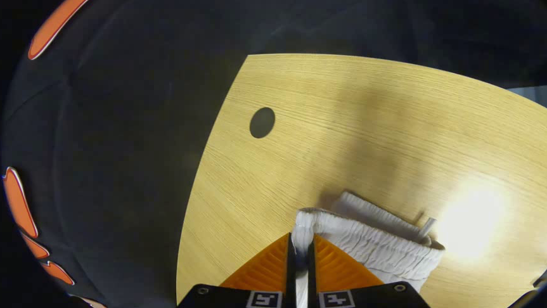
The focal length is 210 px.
What distance separates the surface at <421, 194> from the camera? 16.5 cm
How far away does the table at pixel <371, 120> sit from the point where this was shot? 21.7 cm
How far is the surface at <221, 100> from me, looking through this camera? 40.4 cm
how far away is the surface at <158, 239> from the camera in this shot 38.6 cm
Camera-to-surface at <163, 76> range? 27.9 cm
Please report the distance between the lens and the surface at <186, 227>. 42.4 cm
I'd like the distance from the camera to the surface at <202, 263>. 37.1 cm
